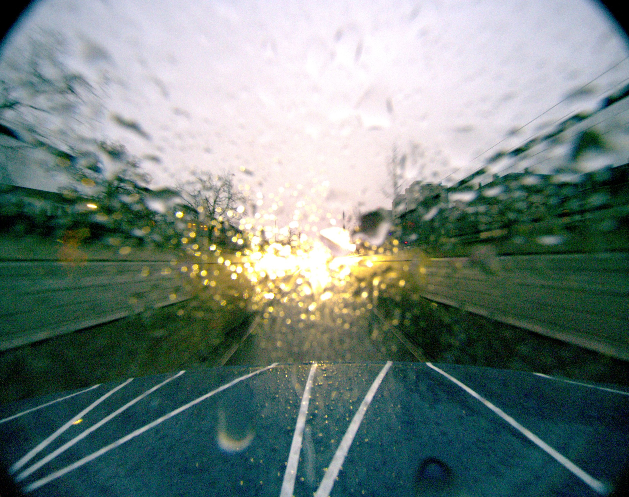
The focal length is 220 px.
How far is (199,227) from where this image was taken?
5.52 meters

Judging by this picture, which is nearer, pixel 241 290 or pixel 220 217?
pixel 241 290

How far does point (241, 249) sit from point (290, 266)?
41.9 ft

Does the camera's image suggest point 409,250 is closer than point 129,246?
Yes

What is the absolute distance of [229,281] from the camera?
6.76 metres

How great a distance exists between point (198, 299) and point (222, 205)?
125 ft

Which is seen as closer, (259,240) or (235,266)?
(235,266)

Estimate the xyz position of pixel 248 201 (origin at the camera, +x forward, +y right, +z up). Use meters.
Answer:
(37.39, -11.37, 8.37)

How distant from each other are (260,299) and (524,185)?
5776 cm

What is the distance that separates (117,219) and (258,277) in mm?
40524

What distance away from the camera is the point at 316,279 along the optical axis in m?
13.2

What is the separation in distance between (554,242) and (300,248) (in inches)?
1596

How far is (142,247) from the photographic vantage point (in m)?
16.9

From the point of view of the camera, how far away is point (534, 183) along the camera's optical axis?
44.8 metres

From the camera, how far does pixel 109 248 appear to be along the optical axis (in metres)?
11.9

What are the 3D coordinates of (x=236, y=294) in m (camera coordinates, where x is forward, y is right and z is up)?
(7.29, -2.62, -1.44)

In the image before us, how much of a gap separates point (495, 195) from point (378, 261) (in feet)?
148

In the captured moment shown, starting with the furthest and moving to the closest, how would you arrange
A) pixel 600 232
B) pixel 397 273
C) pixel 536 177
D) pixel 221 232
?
pixel 536 177 > pixel 600 232 > pixel 221 232 > pixel 397 273

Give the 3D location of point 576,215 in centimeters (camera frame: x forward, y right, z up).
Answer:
(3086, 3649, 488)

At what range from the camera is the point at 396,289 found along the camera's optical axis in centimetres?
599

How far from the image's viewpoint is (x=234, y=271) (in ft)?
23.3

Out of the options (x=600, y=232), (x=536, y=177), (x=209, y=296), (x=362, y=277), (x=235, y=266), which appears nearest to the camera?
(x=209, y=296)

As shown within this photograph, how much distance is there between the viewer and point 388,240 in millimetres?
7359
